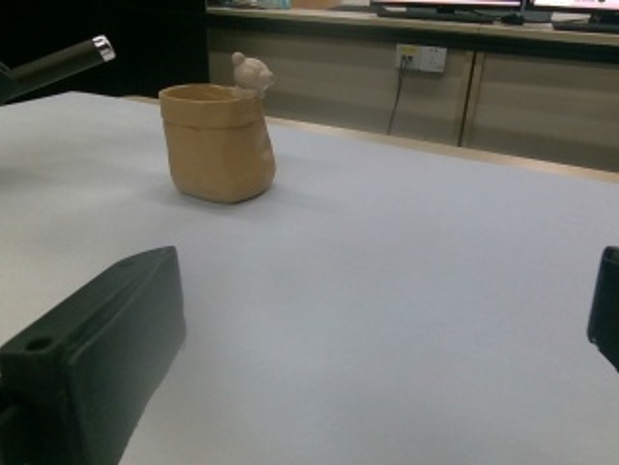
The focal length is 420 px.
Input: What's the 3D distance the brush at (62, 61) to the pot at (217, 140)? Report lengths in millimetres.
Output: 158 mm
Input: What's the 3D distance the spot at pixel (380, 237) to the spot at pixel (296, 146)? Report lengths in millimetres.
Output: 202 mm
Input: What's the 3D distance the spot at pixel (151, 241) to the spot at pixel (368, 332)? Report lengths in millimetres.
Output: 161 mm
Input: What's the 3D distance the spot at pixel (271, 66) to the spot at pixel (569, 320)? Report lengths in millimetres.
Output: 1618 mm
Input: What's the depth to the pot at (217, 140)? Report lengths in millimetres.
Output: 309 mm
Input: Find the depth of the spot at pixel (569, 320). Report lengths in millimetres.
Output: 210 mm
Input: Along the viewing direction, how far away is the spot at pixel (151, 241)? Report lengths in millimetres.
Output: 288 mm
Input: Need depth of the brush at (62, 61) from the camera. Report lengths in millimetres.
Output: 356 mm
